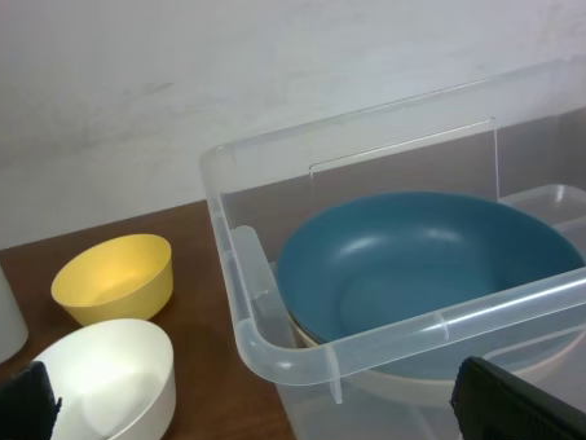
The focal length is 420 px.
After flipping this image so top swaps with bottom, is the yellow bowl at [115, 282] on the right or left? left
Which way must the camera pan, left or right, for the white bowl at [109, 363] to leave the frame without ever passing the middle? right
